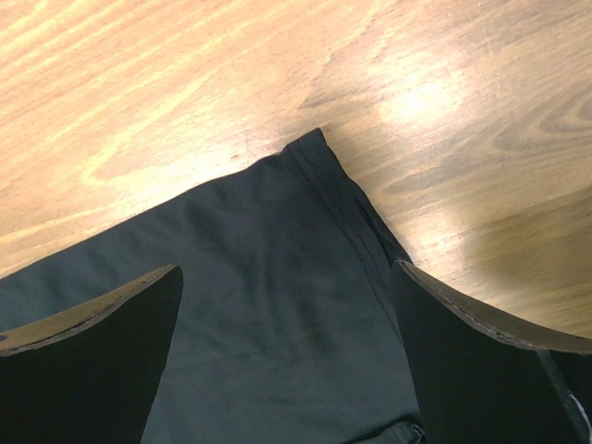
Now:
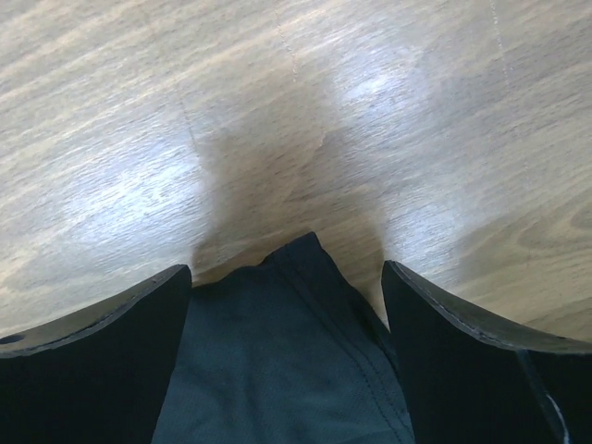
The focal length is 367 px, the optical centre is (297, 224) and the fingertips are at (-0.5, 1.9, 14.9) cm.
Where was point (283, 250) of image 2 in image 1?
[296, 145]
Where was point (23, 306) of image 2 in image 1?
[104, 192]
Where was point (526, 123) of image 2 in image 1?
[496, 39]
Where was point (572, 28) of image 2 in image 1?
out of view
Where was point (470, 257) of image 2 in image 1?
[451, 157]
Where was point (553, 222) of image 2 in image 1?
[524, 126]
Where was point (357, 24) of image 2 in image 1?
out of view
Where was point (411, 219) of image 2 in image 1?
[400, 123]
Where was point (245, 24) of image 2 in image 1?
out of view
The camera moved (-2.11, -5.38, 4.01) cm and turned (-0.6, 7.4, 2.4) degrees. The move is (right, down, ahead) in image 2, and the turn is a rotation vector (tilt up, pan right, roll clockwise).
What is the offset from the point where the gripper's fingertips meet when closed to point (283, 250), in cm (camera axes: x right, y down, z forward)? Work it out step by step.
In image 1: (296, 145)
Lens distortion: small
With the camera's turn undone = (296, 145) rotated by (0.6, -7.4, -2.4) degrees = (245, 141)
Parallax in y = 141 - 250 = -109 px
Pixels from centre = 141 - 224 = -83 px
Depth = (focal length * move down - pixels from centre * move ahead) / parallax = (367 * (-5.38) - (-83) * 4.01) / (-109) = (-1974.46 - (-332.83)) / (-109) = -1641.63 / (-109) = 15.1 cm
Right of the camera = (x - centre x) * depth / focal length = (283 - 297) * 15.1 / 367 = -0.6 cm
Down from the camera = (y - centre y) * depth / focal length = (250 - 224) * 15.1 / 367 = 1.1 cm
From the fingertips = (right, down, depth) - fingertips = (-0.6, 1.1, 15.1) - (-0.5, 1.9, 14.9) = (-0.1, -0.8, 0.2) cm
Is that point where the fingertips would close? maybe
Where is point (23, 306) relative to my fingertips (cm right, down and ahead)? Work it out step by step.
In image 1: (104, 192)
Lens distortion: small
With the camera's turn undone = (104, 192) rotated by (0.6, -7.4, -2.4) degrees = (37, 195)
Parallax in y = 195 - 306 = -111 px
Pixels from centre = 195 - 224 = -29 px
Depth = (focal length * move down - pixels from centre * move ahead) / parallax = (367 * (-5.38) - (-29) * 4.01) / (-111) = (-1974.46 - (-116.29)) / (-111) = -1858.17 / (-111) = 16.7 cm
Right of the camera ≈ -12.7 cm
Down from the camera ≈ 3.8 cm
From the fingertips = (right, down, depth) - fingertips = (-12.7, 3.8, 16.7) - (-0.5, 1.9, 14.9) = (-12.2, 1.9, 1.8) cm
Is that point where the fingertips would close? no
